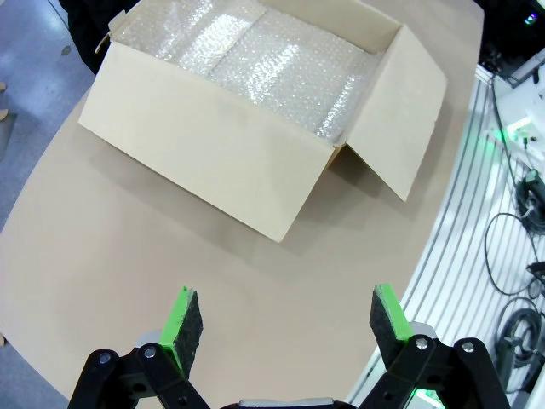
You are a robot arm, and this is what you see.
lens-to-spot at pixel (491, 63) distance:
45 inches
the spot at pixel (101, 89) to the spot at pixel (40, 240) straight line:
10 inches
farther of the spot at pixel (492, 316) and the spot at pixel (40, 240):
the spot at pixel (492, 316)
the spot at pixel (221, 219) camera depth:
16 inches
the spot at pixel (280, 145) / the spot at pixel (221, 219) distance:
5 inches
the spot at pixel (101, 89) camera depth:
14 inches
